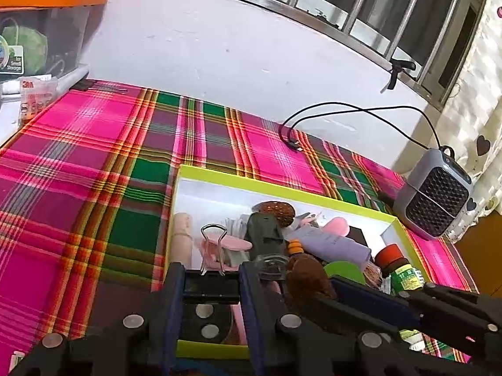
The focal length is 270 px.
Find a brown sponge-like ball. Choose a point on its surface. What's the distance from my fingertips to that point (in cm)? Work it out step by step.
Where the fingertips would meet: pixel (211, 269), depth ~ 13.1 cm
Brown sponge-like ball: pixel (284, 212), depth ~ 24.3 cm
Forward = object depth - fingertip depth = 24.3 - 13.1 = 11.2 cm
Right of the fingertips ~ 6.7 cm
Down from the fingertips ~ -2.2 cm
Distance = sqrt(forward**2 + right**2 + down**2) = sqrt(11.2**2 + 6.7**2 + (-2.2)**2) = 13.2 cm
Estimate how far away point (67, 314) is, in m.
0.140
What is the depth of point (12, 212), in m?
0.175
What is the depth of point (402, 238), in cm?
27.0
